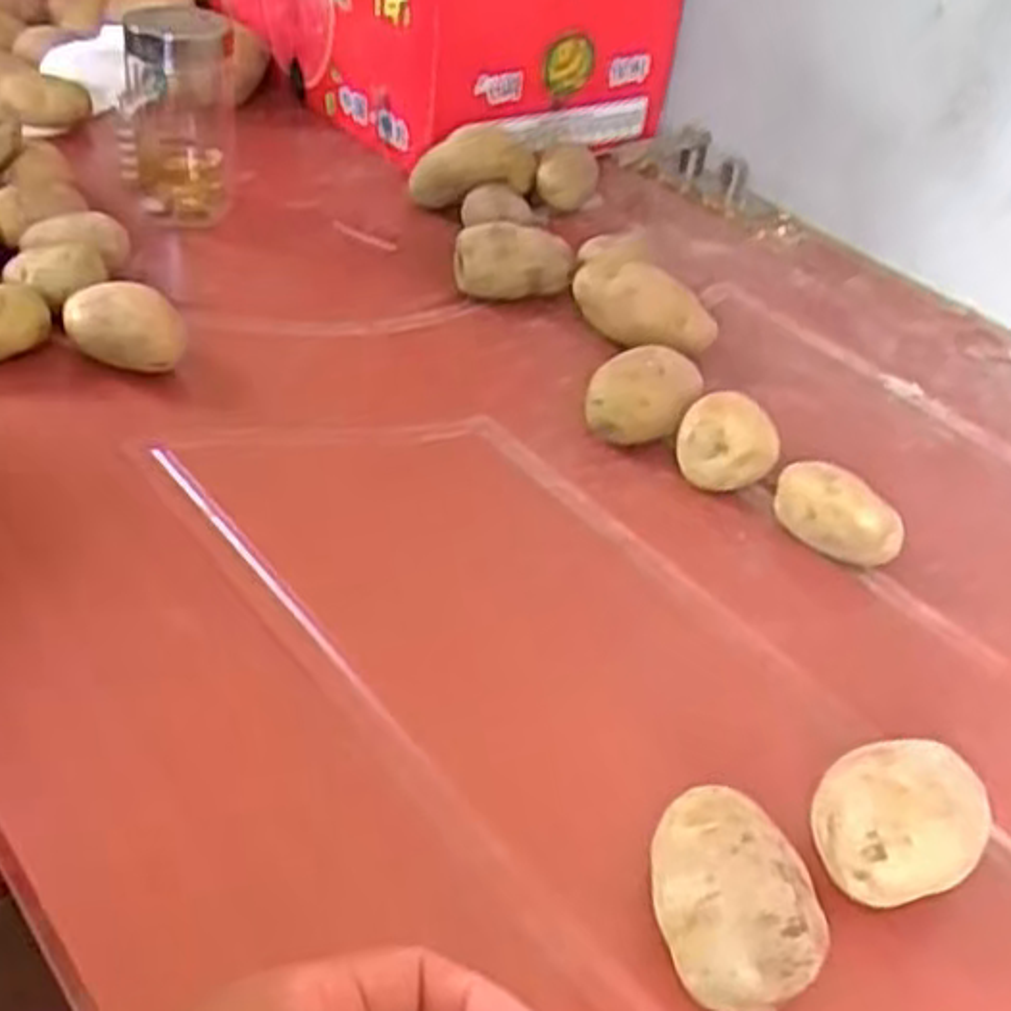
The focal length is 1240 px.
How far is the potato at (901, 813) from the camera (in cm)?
48.9
